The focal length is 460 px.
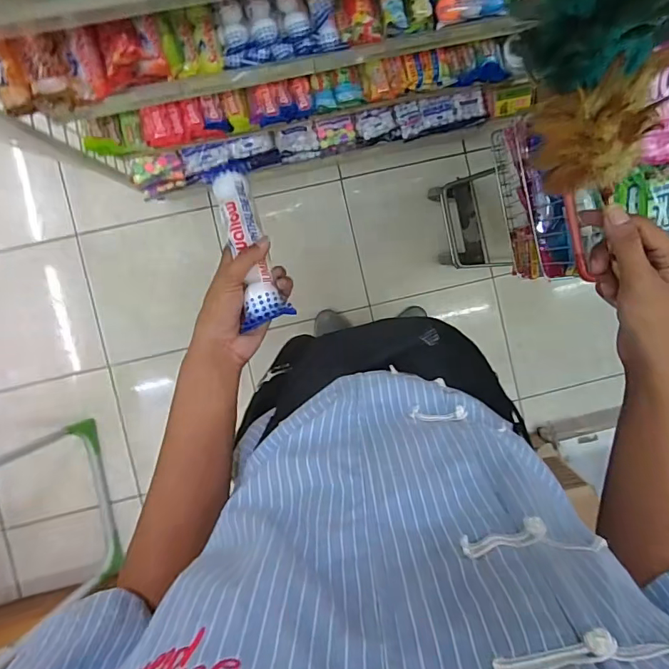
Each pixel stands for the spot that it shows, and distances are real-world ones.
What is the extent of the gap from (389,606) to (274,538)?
3.12 inches

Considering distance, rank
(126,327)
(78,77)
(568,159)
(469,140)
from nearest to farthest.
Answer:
1. (568,159)
2. (78,77)
3. (469,140)
4. (126,327)

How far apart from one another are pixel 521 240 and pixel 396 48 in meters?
0.436

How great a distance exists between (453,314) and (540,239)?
704 millimetres

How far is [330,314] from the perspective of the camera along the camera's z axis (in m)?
1.467

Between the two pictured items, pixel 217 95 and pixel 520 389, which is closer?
pixel 217 95

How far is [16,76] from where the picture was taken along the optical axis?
69.9 cm

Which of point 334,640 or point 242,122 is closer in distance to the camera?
point 334,640

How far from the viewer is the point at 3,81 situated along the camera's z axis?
69.3cm

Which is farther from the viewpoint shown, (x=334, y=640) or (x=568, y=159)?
(x=568, y=159)

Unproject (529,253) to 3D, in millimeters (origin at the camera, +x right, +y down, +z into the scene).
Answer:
(388, -166, 866)

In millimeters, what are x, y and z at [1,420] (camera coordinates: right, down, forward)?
(-1050, 253, 1594)

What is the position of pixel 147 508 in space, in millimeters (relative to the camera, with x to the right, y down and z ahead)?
(-155, 142, 422)

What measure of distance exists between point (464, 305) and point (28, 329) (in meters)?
1.403

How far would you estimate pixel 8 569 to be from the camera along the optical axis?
1621 millimetres

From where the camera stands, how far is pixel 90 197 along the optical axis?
1424mm

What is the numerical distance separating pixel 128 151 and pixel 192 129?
0.484 ft

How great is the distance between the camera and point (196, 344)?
44.9 centimetres

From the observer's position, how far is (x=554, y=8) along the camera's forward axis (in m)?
0.246

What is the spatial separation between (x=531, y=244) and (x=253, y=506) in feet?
2.389

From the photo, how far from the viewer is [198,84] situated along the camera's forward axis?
0.742 metres

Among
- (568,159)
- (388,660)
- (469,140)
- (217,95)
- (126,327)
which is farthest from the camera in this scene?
(126,327)

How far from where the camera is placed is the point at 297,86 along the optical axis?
36.93 inches
